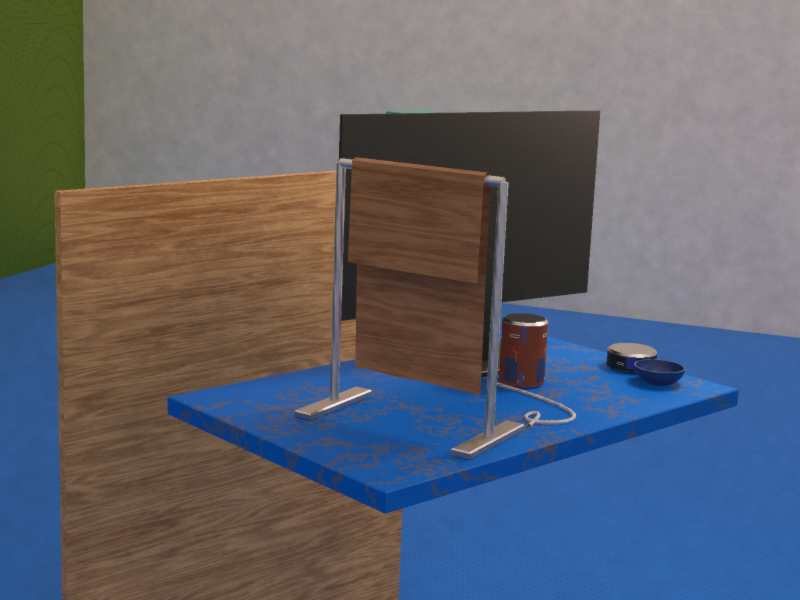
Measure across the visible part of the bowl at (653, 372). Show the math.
Real size ≈ 7.7 cm
Endpoints: (636, 372), (684, 372)
Size in pixels = 684 - 636 = 48 px
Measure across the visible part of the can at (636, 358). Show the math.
Real size ≈ 8.2 cm
Endpoints: (607, 358), (656, 358)
Size in pixels = 656 - 607 = 49 px
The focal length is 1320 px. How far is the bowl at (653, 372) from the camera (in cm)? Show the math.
Depth = focal length × real size / size in pixels = 1320 × 7.7 / 48 = 211.8 cm
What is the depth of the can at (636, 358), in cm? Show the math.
Depth = focal length × real size / size in pixels = 1320 × 8.2 / 49 = 220.9 cm
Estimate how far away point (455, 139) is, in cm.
215.7
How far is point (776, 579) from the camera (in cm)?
311.3
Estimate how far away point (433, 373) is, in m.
1.908
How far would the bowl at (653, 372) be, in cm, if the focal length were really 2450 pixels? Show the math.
Depth = focal length × real size / size in pixels = 2450 × 7.7 / 48 = 393.0 cm
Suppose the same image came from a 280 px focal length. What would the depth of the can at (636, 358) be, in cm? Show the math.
Depth = focal length × real size / size in pixels = 280 × 8.2 / 49 = 46.9 cm
